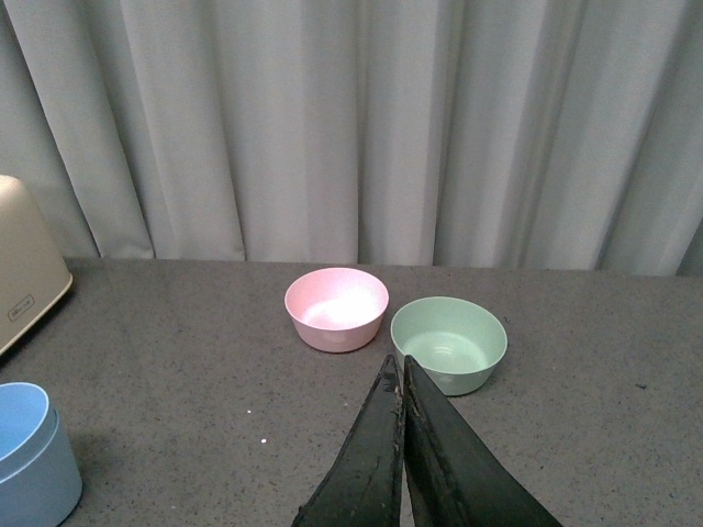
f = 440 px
Operator: Guess how far the curtain at [331, 122] is from the lens. (in mm) Answer in JSON.
Robot: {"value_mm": 539}
Operator: Guess how far point [655, 337] is from the lens. (in mm) Answer in JSON.
Robot: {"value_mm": 517}
Operator: Guess how far point [182, 336] is from the lens. (in mm) Answer in JSON.
Robot: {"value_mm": 522}
Operator: Guess how far point [256, 327] is from the lens. (in mm) Answer in JSON.
Robot: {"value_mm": 535}
Operator: Guess how far point [582, 350] is from the lens. (in mm) Answer in JSON.
Robot: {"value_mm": 496}
Operator: Guess how far point [98, 314] is from the lens. (in mm) Answer in JSON.
Robot: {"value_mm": 560}
Operator: What distance is point [369, 293] from the camera at (mm)? Answer in JSON.
Robot: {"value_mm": 546}
